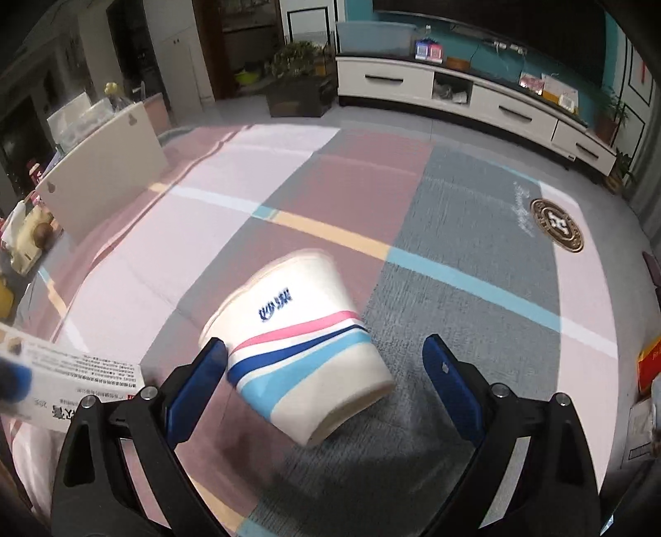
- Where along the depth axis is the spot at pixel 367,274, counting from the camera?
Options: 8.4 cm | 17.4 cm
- 17.4 cm
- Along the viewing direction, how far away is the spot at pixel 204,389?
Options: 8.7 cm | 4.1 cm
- 8.7 cm
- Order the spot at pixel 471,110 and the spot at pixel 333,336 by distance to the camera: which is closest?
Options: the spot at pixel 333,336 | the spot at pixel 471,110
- the spot at pixel 333,336
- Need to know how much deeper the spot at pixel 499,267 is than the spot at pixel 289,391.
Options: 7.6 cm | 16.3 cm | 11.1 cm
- 7.6 cm
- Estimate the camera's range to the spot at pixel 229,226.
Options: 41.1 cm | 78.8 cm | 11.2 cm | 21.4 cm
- 21.4 cm
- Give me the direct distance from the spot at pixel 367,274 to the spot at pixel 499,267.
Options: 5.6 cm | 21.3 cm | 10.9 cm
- 10.9 cm
